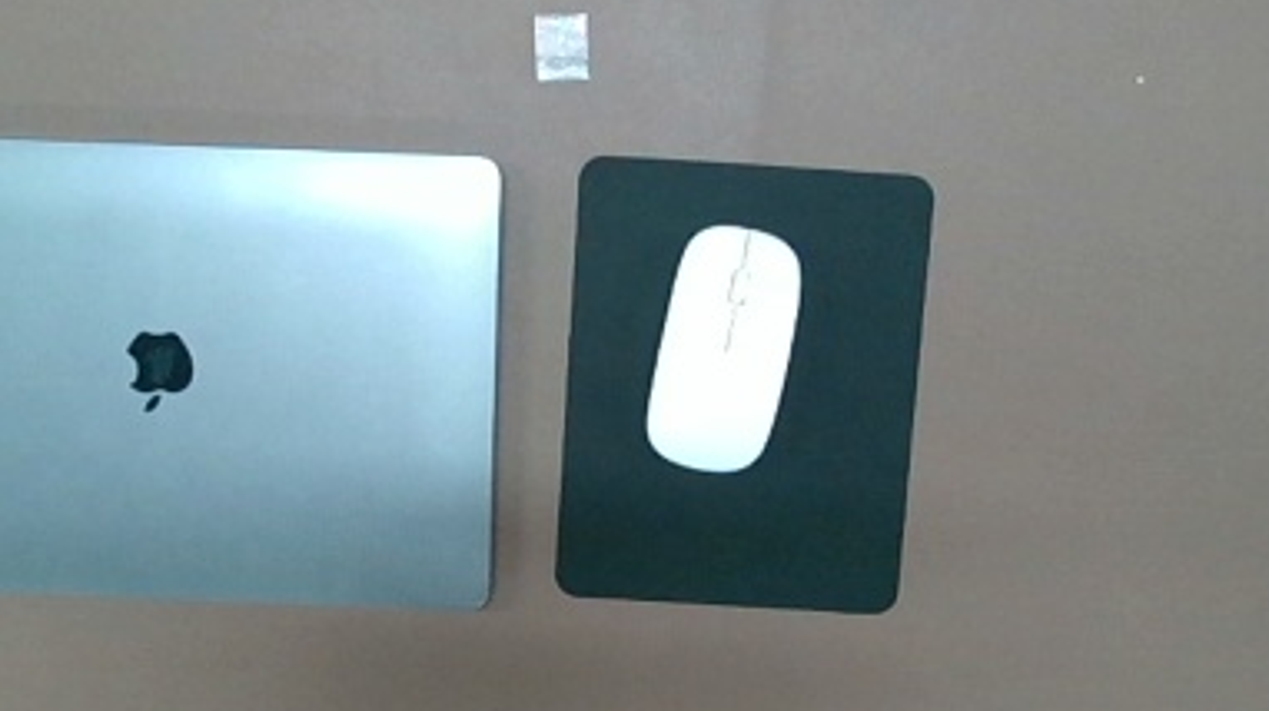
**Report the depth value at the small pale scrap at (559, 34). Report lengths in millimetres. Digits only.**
586

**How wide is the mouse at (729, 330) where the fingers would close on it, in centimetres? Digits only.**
5.9

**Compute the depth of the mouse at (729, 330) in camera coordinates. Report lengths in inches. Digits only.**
23.7

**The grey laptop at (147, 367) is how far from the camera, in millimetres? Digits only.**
595

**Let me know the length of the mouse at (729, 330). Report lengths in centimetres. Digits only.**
11.3

